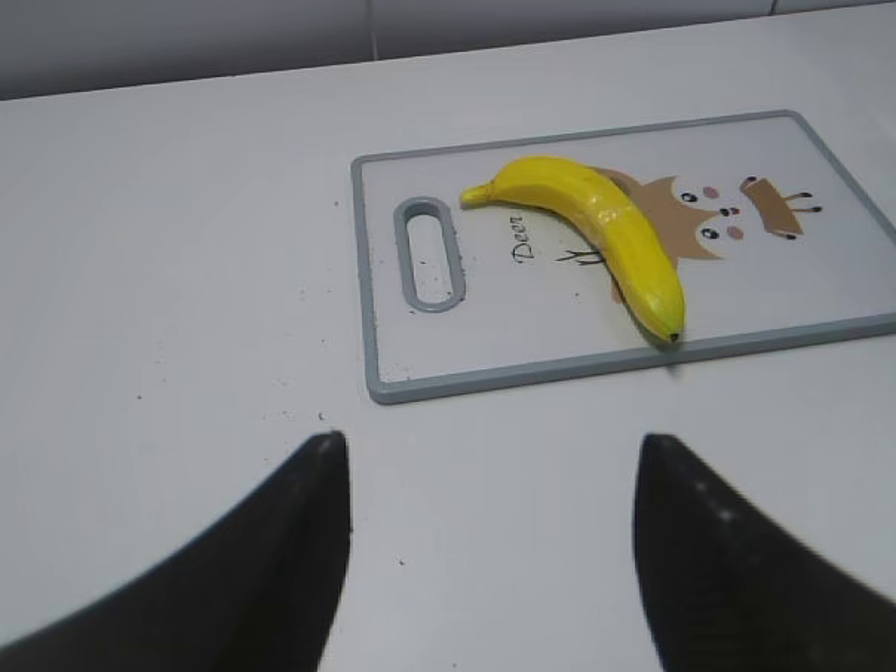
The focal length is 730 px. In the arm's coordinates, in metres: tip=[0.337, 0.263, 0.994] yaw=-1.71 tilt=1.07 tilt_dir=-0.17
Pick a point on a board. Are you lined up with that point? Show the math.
Board: at (447, 362)
Where the gripper would land if lowered straight down: below the image
Error right in the image ≈ -0.008 m
Error up in the image ≈ 0.200 m
Image right, in the arm's axes = (cos(yaw), sin(yaw)) = (cos(-1.71), sin(-1.71)) = (-0.139, -0.990)
Image up, in the arm's axes = (-sin(yaw), cos(yaw)) = (0.990, -0.139)
Move = error right · image right + error up · image up = -0.008 · (-0.139, -0.990) + 0.200 · (0.990, -0.139) = (0.199, -0.020) m
Goal = tip + move = (0.337, 0.263) + (0.199, -0.020) = (0.536, 0.243) m
Distance to move = √(0.199² + (-0.020)²) = 0.200 m
Lined up (within 0.02 m)? 0.200 ≥ 0.02, so no
